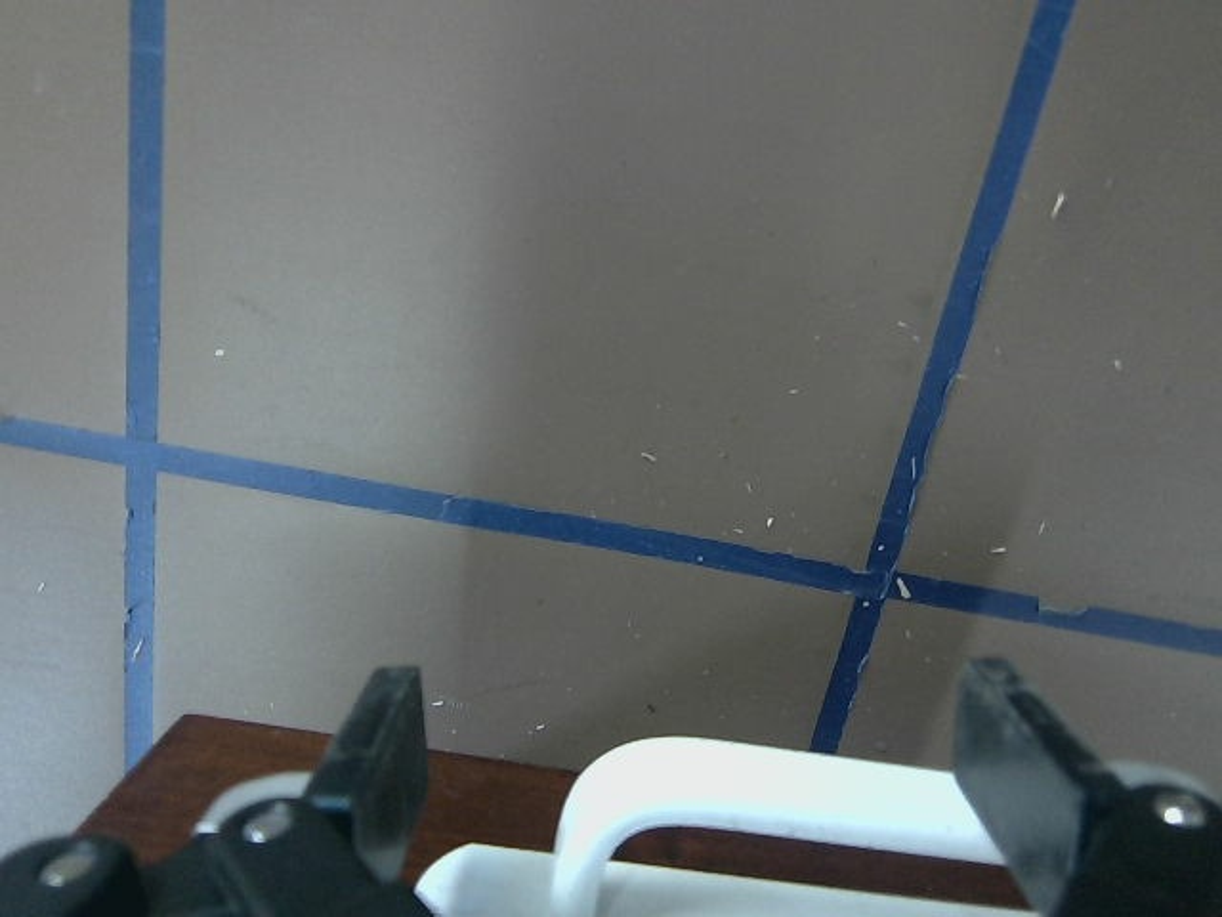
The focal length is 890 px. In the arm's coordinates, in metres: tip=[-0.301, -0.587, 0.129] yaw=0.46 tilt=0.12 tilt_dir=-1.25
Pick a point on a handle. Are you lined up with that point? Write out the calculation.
Handle: at (646, 784)
Going straight down, the gripper lands at: (678, 449)
Error right in the image ≈ -0.008 m
Error up in the image ≈ -0.017 m
Image right, in the arm's axes = (cos(yaw), sin(yaw)) = (cos(0.46), sin(0.46)) = (0.896, 0.444)
Image up, in the arm's axes = (-sin(yaw), cos(yaw)) = (-0.444, 0.896)
Move = error right * image right + error up * image up = -0.008 * (0.896, 0.444) + (-0.017) * (-0.444, 0.896) = (0.000, -0.019) m
New position = tip + move = (-0.301, -0.587) + (0.000, -0.019) = (-0.301, -0.606) m
Distance to move = sqrt(0.000^2 + (-0.019)^2) = 0.019 m
Lined up (within 0.02 m)? 0.019 < 0.02, so yes
